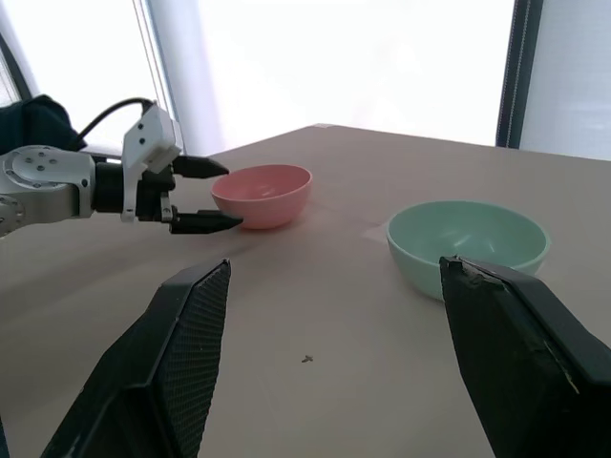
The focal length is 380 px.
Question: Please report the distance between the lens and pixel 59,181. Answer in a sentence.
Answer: The camera is 32.7 cm from pixel 59,181.

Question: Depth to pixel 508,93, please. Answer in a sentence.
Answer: It's 80.3 cm away.

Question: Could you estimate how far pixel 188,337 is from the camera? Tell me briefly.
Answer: Maybe 7.0 cm.

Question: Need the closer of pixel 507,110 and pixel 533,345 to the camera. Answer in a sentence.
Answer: Pretty sure it's pixel 533,345.

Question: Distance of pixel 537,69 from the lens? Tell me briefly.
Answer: Around 75.9 cm.

